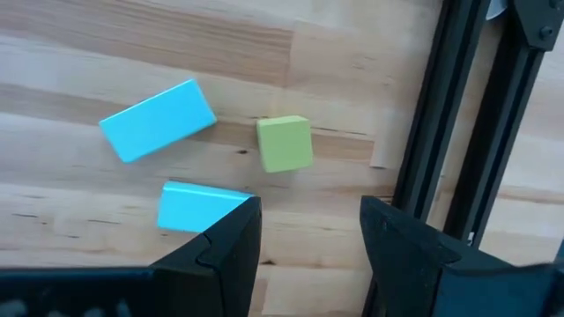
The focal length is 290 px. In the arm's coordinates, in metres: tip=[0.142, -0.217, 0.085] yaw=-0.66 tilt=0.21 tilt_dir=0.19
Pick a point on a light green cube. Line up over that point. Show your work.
Light green cube: at (285, 143)
Spot straight below the gripper: (289, 166)
Gap right in the picture ~ -0.002 m
Gap up in the picture ~ 0.015 m
Picture right, in the arm's axes = (cos(yaw), sin(yaw)) = (cos(-0.66), sin(-0.66)) = (0.790, -0.613)
Picture up, in the arm's axes = (-sin(yaw), cos(yaw)) = (0.613, 0.790)
Move = gap right * picture right + gap up * picture up = -0.002 * (0.790, -0.613) + 0.015 * (0.613, 0.790) = (0.008, 0.013) m
Goal = tip + move = (0.142, -0.217) + (0.008, 0.013) = (0.150, -0.204) m
Length of the move = sqrt(0.008**2 + 0.013**2) = 0.015 m
Lined up before moving (within 0.02 m)? 0.015 < 0.02, so yes
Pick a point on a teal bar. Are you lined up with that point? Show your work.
Teal bar: at (159, 121)
Spot straight below the gripper: (289, 166)
Gap right in the picture ~ -0.078 m
Gap up in the picture ~ 0.028 m
Picture right, in the arm's axes = (cos(yaw), sin(yaw)) = (cos(-0.66), sin(-0.66)) = (0.790, -0.613)
Picture up, in the arm's axes = (-sin(yaw), cos(yaw)) = (0.613, 0.790)
Move = gap right * picture right + gap up * picture up = -0.078 * (0.790, -0.613) + 0.028 * (0.613, 0.790) = (-0.044, 0.070) m
Goal = tip + move = (0.142, -0.217) + (-0.044, 0.070) = (0.098, -0.147) m
Length of the move = sqrt((-0.044)**2 + 0.070**2) = 0.083 m
Lined up (within 0.02 m)? 0.083 >= 0.02, so no
